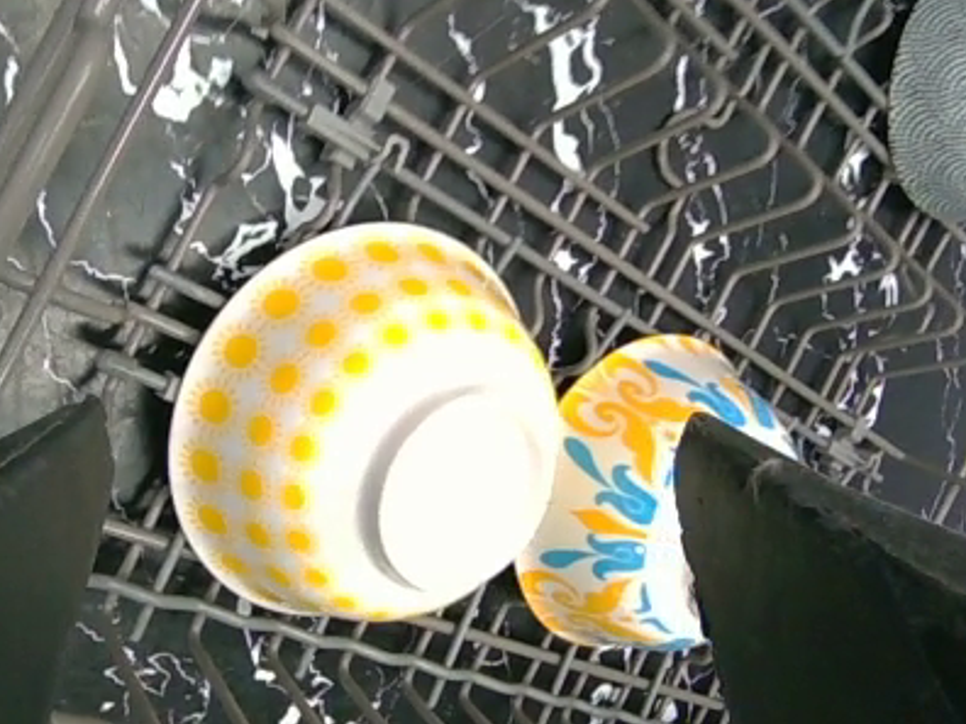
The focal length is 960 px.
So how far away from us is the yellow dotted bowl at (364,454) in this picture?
230 mm.
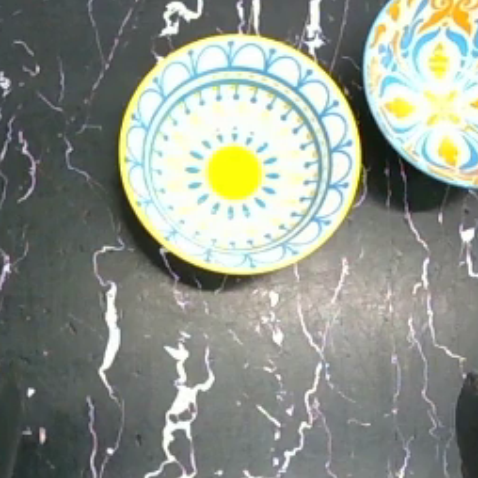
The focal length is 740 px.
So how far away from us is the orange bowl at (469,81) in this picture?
438 mm.
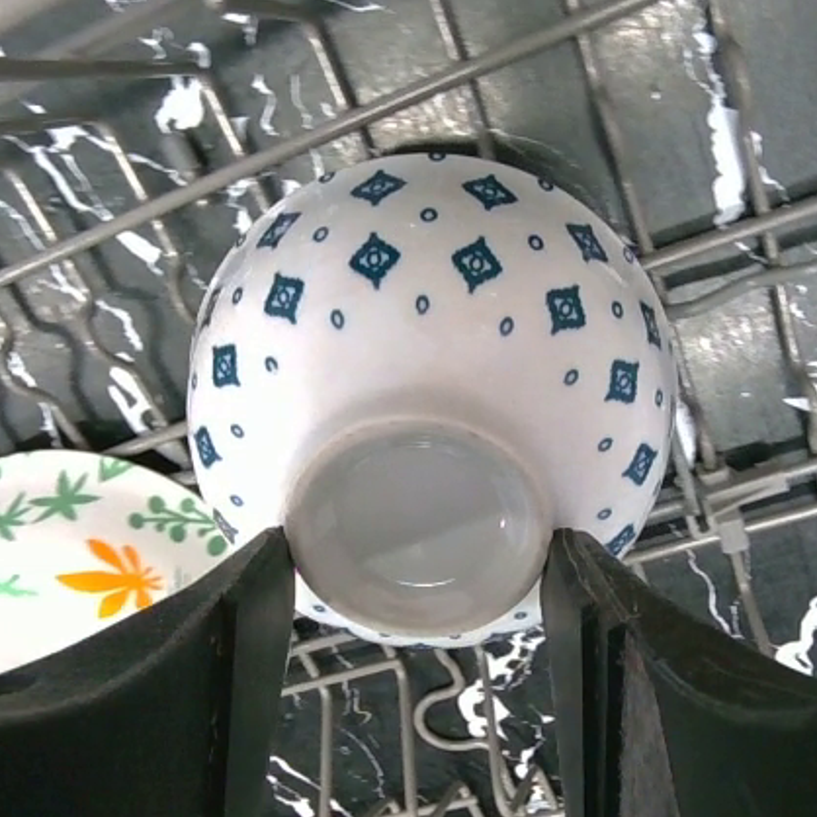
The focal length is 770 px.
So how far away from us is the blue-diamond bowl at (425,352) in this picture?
134 mm.
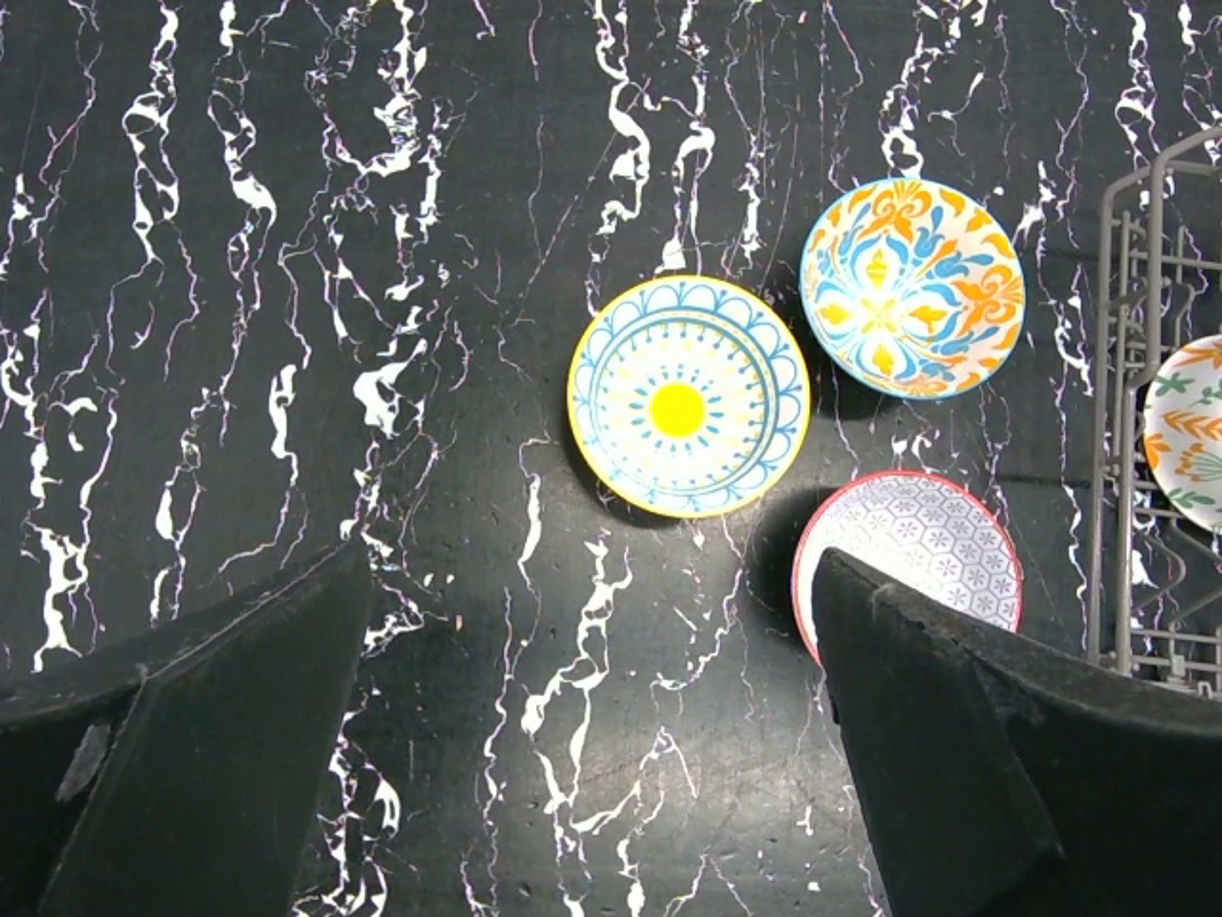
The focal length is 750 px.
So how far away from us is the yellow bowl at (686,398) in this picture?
419 mm.
